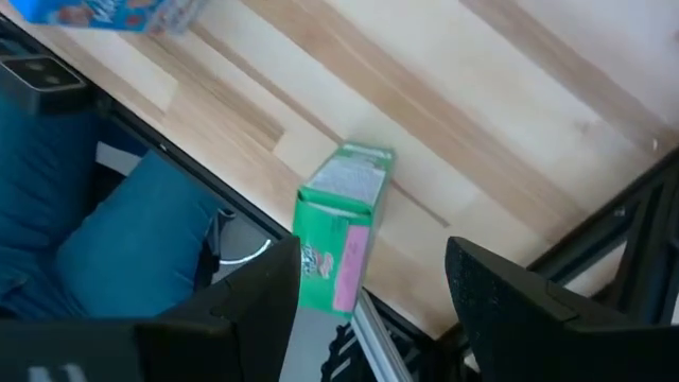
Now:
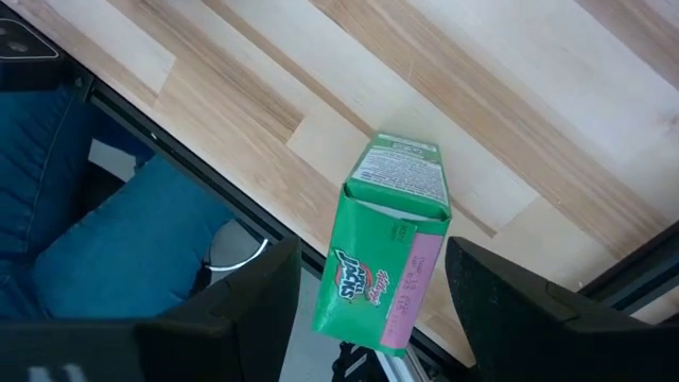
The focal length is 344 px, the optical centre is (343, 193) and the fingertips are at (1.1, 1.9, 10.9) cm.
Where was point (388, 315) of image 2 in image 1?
[336, 286]
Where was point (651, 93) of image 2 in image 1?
[565, 106]
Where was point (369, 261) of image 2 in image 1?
[318, 246]
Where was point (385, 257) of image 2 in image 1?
[329, 243]
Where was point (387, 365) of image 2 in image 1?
[362, 338]
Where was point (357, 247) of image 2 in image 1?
[309, 236]
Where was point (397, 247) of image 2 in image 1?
[336, 236]
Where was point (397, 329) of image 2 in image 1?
[343, 296]
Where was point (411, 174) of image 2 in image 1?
[354, 181]
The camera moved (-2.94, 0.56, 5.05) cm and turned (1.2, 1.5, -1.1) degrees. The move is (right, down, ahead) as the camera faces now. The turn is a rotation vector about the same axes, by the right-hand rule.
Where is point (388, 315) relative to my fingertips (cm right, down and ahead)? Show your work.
Match in image 1: (336, 286)
Lens distortion: small
Corrected for the turn = (336, 286) rotated by (-1.2, -1.5, 1.1) degrees = (325, 294)
Disparity in x = 325 − 388 = -63 px
Pixels from centre = 325 − 343 = -18 px
Depth = (focal length × move right − pixels from centre × move ahead) ÷ disparity = (344 × (-2.94) − (-18) × 5.05) ÷ (-63) = (-1011.36 − (-90.9)) ÷ (-63) = -920.46 ÷ (-63) = 14.6 cm
Right of the camera = (x − centre x) × depth ÷ focal length = (388 − 343) × 14.6 ÷ 344 = 1.9 cm
Down from the camera = (y − centre y) × depth ÷ focal length = (315 − 193) × 14.6 ÷ 344 = 5.2 cm
From the fingertips = (right, down, depth) − fingertips = (1.9, 5.2, 14.6) − (1.1, 1.9, 10.9) = (0.8, 3.3, 3.7) cm
Between the fingers? no
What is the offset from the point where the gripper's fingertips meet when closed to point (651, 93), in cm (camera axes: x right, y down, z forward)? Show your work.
Match in image 1: (565, 106)
Lens distortion: small
Corrected for the turn = (565, 106) rotated by (-1.2, -1.5, 1.1) degrees = (553, 119)
Disparity in x = 553 − 651 = -98 px
Pixels from centre = 553 − 343 = 210 px
Depth = (focal length × move right − pixels from centre × move ahead) ÷ disparity = (344 × (-2.94) − 210 × 5.05) ÷ (-98) = (-1011.36 − 1060.5) ÷ (-98) = -2071.86 ÷ (-98) = 21.1 cm
Right of the camera ≈ 19.2 cm
Down from the camera ≈ -6.2 cm
From the fingertips = (right, down, depth) − fingertips = (19.2, -6.2, 21.1) − (1.1, 1.9, 10.9) = (18.1, -8.1, 10.2) cm
Between the fingers? no
